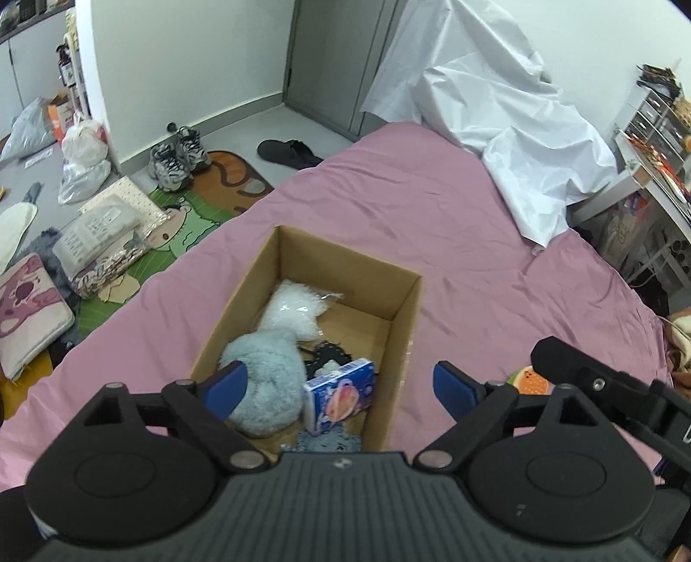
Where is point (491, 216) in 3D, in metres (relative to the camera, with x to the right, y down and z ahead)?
(0.265, -0.128, 0.515)

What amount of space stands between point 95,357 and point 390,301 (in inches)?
13.34

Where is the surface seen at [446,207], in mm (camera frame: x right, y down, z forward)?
(174, -134, 501)

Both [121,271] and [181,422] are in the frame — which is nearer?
[181,422]

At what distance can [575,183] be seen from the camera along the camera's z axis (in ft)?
1.913

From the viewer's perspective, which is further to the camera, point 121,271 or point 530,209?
point 121,271

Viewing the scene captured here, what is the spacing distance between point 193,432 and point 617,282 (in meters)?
0.754

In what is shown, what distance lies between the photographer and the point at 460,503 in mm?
46

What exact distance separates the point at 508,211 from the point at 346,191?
310 millimetres

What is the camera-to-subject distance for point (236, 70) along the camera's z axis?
1.114m

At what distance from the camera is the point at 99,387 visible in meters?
0.259

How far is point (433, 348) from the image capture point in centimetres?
36.0

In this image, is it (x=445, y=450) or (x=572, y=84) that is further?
(x=572, y=84)

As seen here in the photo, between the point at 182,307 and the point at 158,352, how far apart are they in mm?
59

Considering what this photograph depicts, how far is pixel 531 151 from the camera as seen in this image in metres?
0.614

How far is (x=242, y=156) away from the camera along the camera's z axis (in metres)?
1.184

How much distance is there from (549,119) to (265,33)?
120.6cm

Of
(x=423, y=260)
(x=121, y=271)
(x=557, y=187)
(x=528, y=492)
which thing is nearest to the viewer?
(x=528, y=492)

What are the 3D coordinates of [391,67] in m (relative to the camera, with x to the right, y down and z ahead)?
(0.129, -0.567, 0.677)

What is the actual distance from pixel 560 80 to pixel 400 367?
3.353ft

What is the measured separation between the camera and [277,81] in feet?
4.430

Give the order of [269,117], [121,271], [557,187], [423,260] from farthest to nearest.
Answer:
[269,117]
[121,271]
[557,187]
[423,260]

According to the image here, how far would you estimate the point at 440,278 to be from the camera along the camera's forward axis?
40.7 cm
